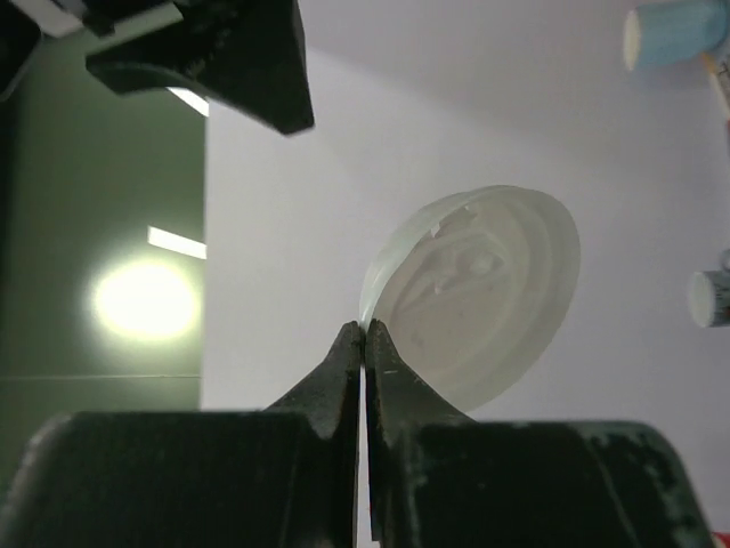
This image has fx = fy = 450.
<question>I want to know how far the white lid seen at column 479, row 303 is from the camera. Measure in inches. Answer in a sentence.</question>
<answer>Seen from the camera, the white lid seen at column 479, row 303 lies at a depth of 6.5 inches.</answer>
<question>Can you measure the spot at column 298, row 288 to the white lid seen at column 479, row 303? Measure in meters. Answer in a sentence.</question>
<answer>The 3D distance between the spot at column 298, row 288 and the white lid seen at column 479, row 303 comes to 0.710 meters.</answer>
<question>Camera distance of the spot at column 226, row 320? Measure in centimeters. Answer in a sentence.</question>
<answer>The estimated depth of the spot at column 226, row 320 from the camera is 89.5 centimeters.</answer>
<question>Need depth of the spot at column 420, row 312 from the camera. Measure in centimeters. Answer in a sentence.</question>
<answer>The spot at column 420, row 312 has a depth from the camera of 15.2 centimeters.</answer>
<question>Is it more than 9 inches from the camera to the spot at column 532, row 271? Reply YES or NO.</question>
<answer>NO</answer>
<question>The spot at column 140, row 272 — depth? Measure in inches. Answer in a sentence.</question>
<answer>The distance between the lens and the spot at column 140, row 272 is 57.8 inches.</answer>
